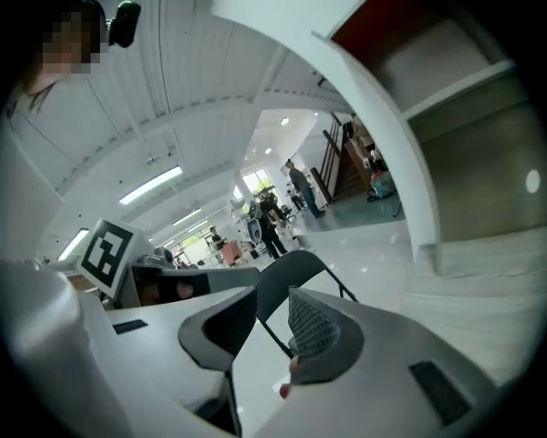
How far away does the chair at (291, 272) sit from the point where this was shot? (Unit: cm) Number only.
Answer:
64.4
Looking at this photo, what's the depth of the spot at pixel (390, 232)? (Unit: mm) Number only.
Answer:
1234
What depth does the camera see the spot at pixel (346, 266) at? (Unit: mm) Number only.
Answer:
1491
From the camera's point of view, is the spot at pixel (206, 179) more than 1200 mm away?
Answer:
Yes.
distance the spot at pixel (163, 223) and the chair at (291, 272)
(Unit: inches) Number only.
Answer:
179.4
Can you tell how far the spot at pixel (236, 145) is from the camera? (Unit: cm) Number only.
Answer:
269.2
